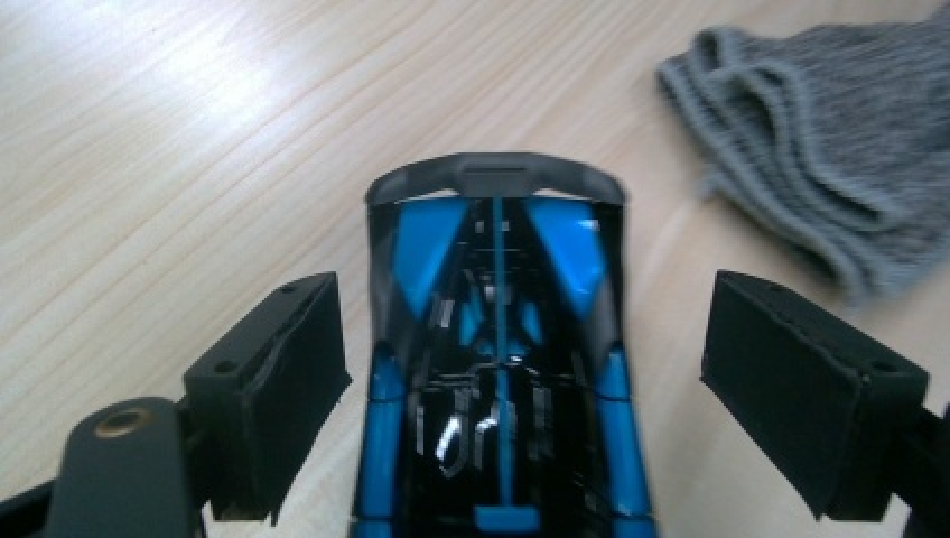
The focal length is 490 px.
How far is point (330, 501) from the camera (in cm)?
12.4
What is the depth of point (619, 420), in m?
0.107
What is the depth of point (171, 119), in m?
0.183
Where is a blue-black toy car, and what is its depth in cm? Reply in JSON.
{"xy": [503, 447], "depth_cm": 10.0}
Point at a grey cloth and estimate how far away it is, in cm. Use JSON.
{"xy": [850, 95], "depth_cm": 16.7}
